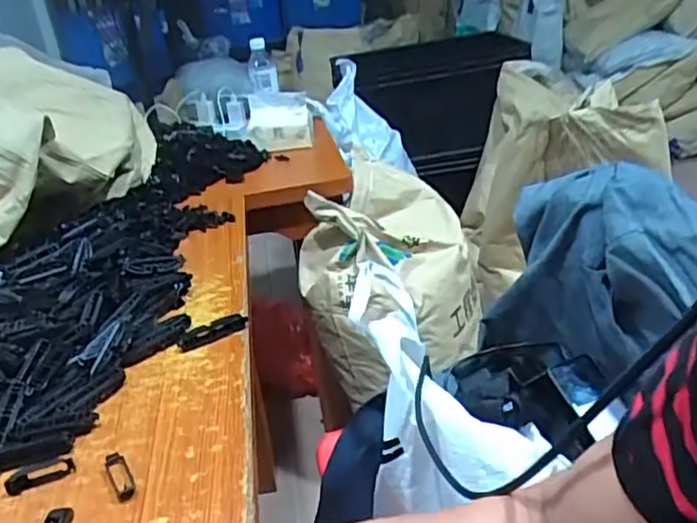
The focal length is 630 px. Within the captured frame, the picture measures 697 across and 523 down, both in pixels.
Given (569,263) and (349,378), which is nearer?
(569,263)

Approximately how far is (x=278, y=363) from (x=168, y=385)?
809 millimetres

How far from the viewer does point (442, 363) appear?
42.40 inches

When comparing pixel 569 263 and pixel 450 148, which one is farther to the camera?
pixel 450 148

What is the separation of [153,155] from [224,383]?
0.66 meters

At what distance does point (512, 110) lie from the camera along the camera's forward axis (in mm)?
1686

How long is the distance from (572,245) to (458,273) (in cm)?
41.0

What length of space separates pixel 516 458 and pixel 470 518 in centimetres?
20.8

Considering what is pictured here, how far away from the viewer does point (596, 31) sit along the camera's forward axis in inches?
94.78

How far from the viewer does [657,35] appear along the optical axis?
7.607 feet

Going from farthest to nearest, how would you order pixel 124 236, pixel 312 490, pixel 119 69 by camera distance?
pixel 119 69
pixel 312 490
pixel 124 236

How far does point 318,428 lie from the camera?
1.40 m

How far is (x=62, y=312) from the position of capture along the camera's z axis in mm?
713

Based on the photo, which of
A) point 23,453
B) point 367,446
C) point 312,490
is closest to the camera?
point 23,453

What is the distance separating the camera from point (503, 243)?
4.283 ft

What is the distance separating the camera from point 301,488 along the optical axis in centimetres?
126.2

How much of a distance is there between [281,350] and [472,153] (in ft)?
3.00

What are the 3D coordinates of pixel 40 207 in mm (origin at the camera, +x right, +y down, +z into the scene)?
(-487, -86, 971)

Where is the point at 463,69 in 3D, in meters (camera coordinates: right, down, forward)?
(0.337, -0.569, 1.929)

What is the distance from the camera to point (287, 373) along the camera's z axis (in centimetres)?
143.8

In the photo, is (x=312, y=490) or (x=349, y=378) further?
(x=312, y=490)

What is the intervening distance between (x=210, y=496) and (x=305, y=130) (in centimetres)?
91.0

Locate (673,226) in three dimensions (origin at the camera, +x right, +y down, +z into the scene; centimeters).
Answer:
(29.5, -3.2, 60.4)
